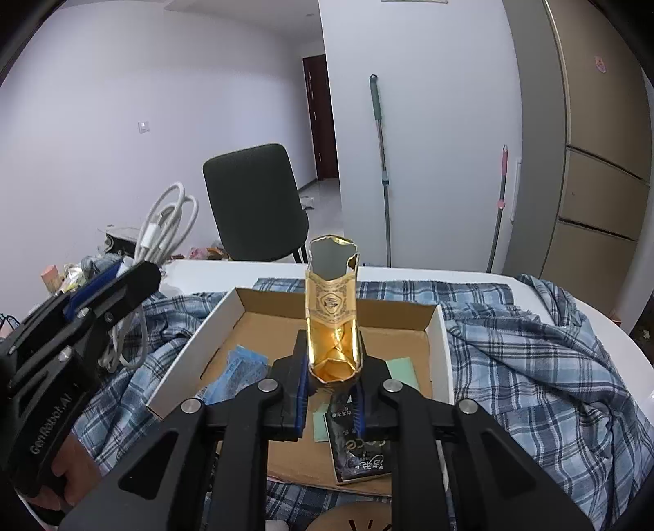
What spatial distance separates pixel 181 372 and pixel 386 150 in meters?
1.228

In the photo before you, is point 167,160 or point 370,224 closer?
point 370,224

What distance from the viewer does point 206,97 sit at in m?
1.639

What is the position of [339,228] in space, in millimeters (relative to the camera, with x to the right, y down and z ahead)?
(137, -457, 2531)

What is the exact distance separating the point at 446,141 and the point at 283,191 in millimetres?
805

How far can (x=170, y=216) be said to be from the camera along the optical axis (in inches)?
4.84

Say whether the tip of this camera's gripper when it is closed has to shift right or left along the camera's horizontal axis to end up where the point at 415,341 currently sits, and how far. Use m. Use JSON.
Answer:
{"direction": "right", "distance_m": 0.094}

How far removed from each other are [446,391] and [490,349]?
95 millimetres

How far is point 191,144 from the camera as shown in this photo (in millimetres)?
1660

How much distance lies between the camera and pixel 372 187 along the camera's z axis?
48.85 inches

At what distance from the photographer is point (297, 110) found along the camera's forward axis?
3150 millimetres

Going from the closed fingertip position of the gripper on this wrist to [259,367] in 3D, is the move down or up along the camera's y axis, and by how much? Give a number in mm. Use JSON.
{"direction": "down", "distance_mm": 52}

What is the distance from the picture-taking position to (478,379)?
19.8cm

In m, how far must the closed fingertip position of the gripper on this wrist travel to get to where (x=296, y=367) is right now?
0.040

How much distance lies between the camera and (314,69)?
298.8 centimetres

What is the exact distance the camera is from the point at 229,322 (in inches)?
11.23

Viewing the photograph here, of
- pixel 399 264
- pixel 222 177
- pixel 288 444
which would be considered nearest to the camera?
pixel 288 444

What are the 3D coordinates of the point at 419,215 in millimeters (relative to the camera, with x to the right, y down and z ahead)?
(492, -302, 1230)

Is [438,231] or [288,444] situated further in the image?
[438,231]

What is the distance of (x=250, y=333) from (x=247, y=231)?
83.9 centimetres

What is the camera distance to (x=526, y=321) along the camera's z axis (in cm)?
21.2

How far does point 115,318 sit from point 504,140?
1.380m

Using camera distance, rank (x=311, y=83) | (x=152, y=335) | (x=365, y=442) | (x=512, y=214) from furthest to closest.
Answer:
1. (x=311, y=83)
2. (x=512, y=214)
3. (x=152, y=335)
4. (x=365, y=442)

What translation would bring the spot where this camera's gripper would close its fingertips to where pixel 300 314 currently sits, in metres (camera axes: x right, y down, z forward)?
(-0.031, 0.013, 0.163)

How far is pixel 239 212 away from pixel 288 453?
0.968m

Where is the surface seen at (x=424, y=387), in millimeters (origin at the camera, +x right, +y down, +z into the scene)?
(92, 106, 203)

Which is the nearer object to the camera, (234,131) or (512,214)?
(512,214)
